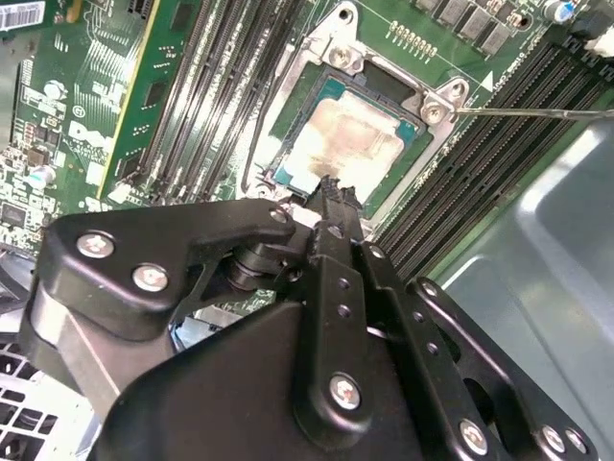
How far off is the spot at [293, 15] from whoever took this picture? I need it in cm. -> 14.3 cm
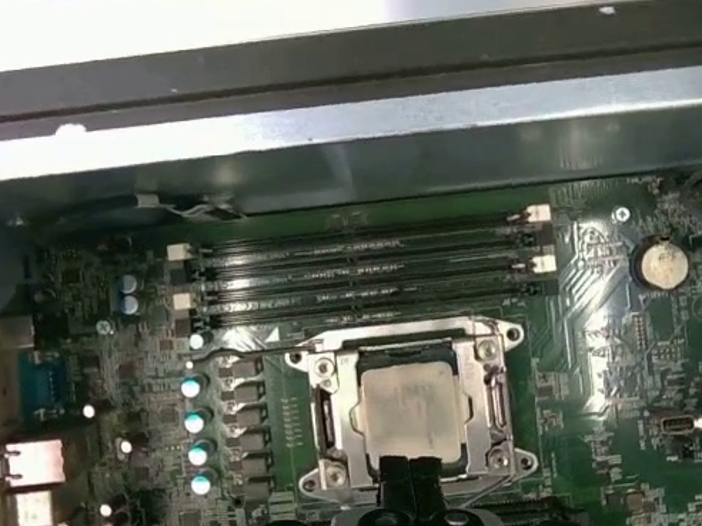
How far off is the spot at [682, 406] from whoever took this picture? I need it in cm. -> 23.7 cm
